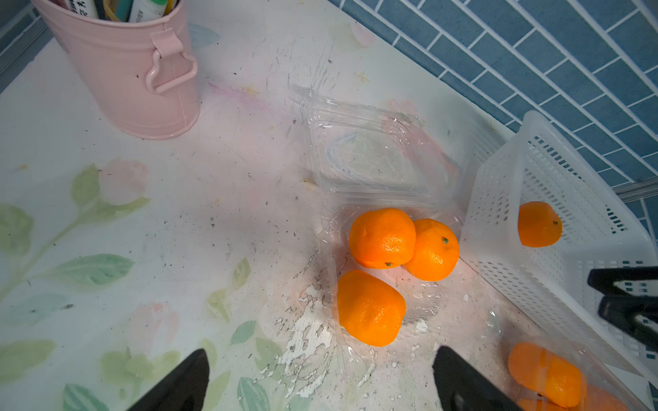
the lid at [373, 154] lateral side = right
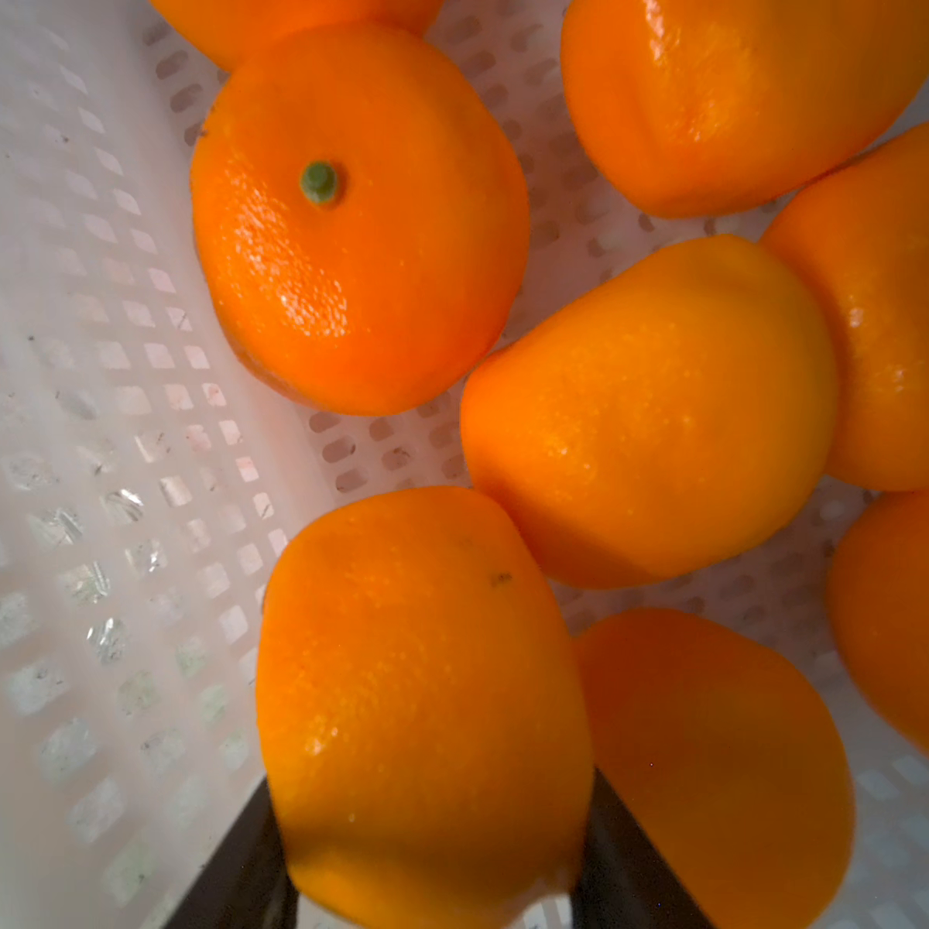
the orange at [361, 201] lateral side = left
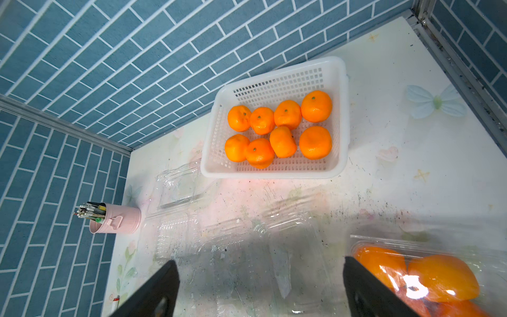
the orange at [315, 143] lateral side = right
